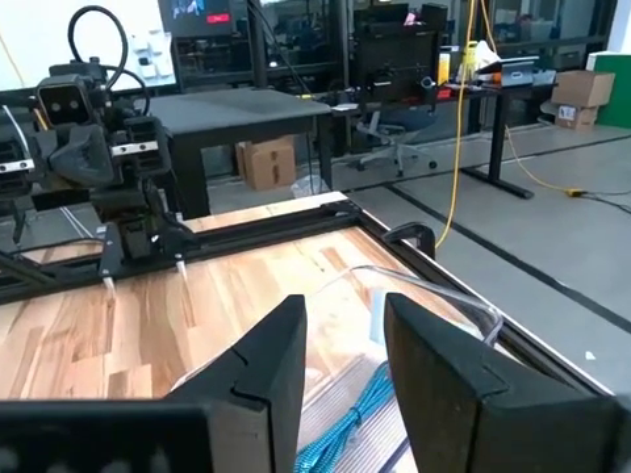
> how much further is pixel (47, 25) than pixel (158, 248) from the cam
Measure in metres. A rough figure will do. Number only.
1.65
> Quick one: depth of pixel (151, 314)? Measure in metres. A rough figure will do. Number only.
0.56
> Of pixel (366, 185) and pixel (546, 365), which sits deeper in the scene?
pixel (366, 185)
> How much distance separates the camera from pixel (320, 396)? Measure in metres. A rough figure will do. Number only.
0.42
